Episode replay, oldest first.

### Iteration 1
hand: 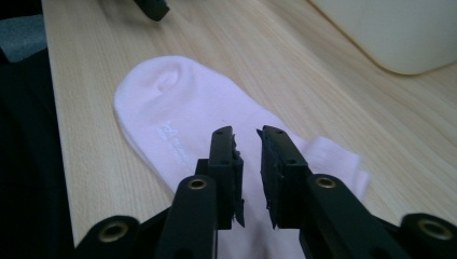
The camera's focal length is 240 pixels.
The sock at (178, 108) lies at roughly 0.167 meters from the camera.
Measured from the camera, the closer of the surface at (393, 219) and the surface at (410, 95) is the surface at (393, 219).

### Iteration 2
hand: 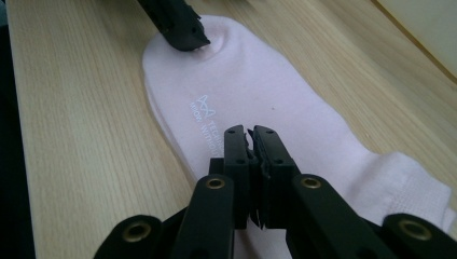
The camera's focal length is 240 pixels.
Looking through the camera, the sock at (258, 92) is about 0.131 meters away.

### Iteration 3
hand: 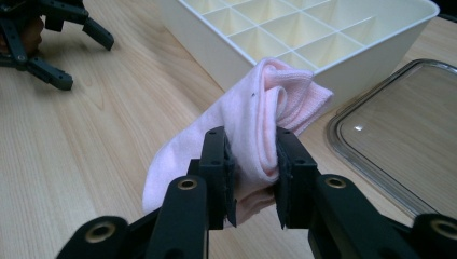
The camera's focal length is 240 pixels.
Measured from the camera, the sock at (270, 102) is 0.088 meters away.
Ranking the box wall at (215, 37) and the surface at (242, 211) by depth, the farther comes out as the box wall at (215, 37).
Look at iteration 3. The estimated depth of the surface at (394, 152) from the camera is 0.209 meters.

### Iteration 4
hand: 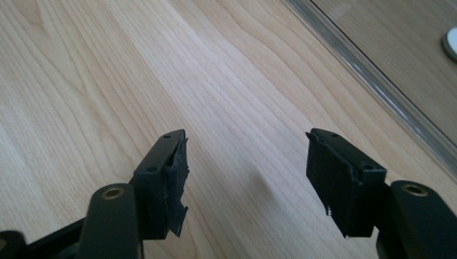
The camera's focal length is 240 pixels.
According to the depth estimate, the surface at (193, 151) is 0.126 meters from the camera.
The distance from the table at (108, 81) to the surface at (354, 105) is 0.155 meters.
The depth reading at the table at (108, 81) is 0.131 meters.
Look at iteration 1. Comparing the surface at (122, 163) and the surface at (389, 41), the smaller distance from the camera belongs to the surface at (122, 163).
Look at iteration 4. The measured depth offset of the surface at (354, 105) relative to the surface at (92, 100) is 0.031 meters.
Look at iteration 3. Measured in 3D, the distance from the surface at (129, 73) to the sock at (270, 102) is 0.253 meters.
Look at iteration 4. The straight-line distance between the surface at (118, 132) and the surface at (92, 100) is 0.023 meters.
